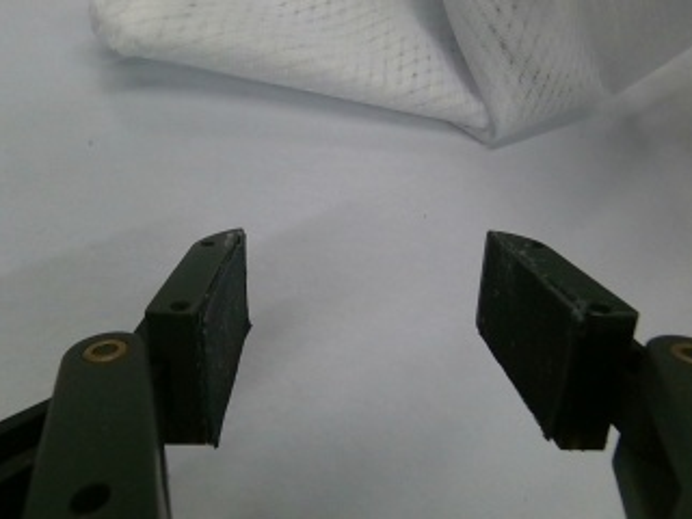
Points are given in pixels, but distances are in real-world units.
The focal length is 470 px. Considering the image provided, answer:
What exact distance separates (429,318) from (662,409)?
0.100 m

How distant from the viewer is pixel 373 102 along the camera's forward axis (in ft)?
0.600

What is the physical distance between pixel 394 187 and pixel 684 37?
144 millimetres

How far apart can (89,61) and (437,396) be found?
0.537ft

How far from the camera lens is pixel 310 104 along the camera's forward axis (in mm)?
181

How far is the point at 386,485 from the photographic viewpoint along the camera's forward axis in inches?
5.39

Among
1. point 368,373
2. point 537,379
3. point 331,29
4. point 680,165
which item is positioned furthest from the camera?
point 680,165

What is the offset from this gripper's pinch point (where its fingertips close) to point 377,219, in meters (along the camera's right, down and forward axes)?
(0.008, -0.016, 0.059)

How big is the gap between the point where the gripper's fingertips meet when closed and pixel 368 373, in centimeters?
4.9

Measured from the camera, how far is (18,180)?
134 millimetres

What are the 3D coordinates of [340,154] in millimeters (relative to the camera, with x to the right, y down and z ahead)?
(-2, -39, 176)

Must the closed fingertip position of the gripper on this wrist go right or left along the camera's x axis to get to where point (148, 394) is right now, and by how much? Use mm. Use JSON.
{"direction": "left", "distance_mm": 29}

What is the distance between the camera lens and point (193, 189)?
0.151m

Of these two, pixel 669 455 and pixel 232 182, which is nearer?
pixel 669 455

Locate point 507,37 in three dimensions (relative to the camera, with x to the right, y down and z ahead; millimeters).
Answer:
(64, -88, 189)

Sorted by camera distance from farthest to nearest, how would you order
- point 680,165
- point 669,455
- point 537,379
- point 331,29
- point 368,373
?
point 680,165 → point 331,29 → point 368,373 → point 537,379 → point 669,455

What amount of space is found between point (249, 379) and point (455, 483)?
7.0 cm

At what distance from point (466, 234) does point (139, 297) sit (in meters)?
0.118

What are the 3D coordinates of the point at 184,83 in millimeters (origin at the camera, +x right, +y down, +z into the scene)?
(-58, -64, 166)

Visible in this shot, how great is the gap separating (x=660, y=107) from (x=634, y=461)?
261 mm

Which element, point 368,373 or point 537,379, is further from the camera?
point 368,373

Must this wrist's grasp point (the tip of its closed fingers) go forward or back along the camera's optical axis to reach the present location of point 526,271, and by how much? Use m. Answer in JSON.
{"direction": "back", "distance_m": 0.025}

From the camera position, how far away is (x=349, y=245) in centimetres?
16.2

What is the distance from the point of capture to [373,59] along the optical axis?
0.183 metres

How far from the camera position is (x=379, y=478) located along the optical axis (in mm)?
137

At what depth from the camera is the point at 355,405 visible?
0.142 m

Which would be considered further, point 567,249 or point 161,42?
point 567,249
